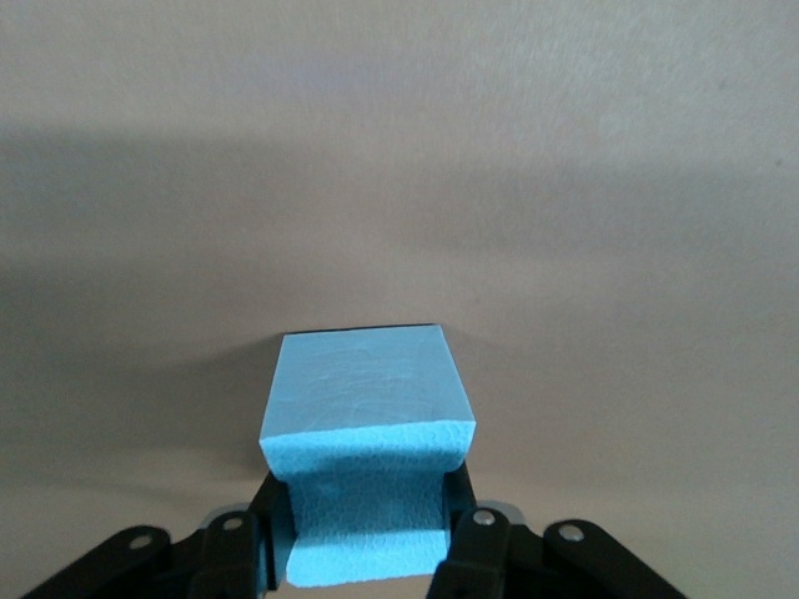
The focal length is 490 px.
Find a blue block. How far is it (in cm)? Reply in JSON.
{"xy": [370, 418], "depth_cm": 13.4}
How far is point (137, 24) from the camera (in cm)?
14.4
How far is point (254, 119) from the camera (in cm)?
15.9
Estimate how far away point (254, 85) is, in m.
0.155
